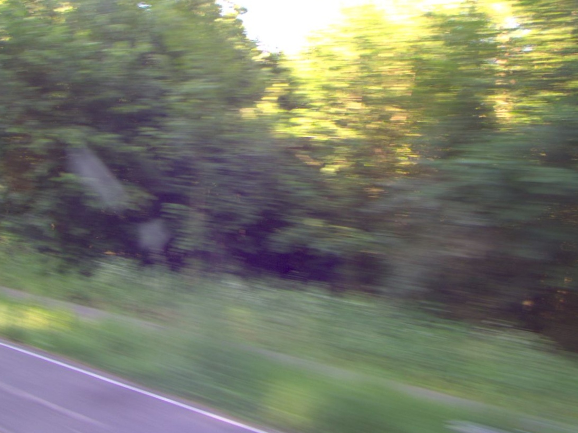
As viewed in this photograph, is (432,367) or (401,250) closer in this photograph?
(432,367)

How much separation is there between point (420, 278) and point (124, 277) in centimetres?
655

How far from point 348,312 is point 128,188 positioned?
6.22 metres

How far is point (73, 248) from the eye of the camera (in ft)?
44.5

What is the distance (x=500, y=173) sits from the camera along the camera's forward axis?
836cm

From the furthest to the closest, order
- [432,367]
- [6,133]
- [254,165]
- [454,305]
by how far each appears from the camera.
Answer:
[254,165] > [6,133] > [454,305] > [432,367]

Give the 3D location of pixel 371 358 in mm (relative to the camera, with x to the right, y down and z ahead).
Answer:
(1264, 2156, 8325)

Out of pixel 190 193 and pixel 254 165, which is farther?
pixel 254 165

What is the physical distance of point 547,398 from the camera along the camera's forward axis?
296 inches

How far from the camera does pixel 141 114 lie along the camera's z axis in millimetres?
12393

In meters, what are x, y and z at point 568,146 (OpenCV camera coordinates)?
(3.83, -0.92, 7.95)

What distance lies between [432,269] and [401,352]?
2.42 m

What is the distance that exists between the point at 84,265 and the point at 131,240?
1.48 meters

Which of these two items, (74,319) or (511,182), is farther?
(511,182)

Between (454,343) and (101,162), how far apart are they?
8.80 meters

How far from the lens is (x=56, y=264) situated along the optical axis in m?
13.4

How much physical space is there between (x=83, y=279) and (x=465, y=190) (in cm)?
950

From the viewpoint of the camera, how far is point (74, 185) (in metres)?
11.6

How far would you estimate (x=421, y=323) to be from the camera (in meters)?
11.0

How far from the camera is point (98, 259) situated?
44.3 feet

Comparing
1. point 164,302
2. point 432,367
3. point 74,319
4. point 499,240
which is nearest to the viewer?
point 74,319

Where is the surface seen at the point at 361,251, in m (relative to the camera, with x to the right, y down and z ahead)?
(1.57, 0.77, 11.95)

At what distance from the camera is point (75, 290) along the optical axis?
10715 mm
